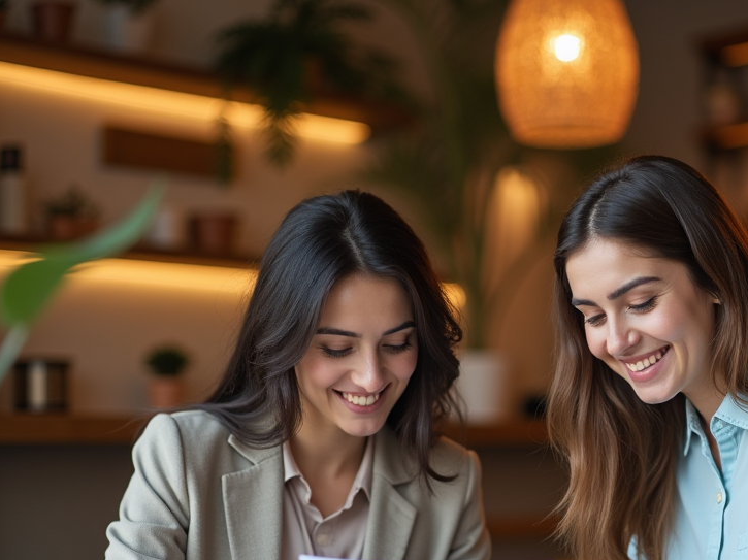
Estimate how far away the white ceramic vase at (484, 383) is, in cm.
496.5
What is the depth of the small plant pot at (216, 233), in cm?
435.2
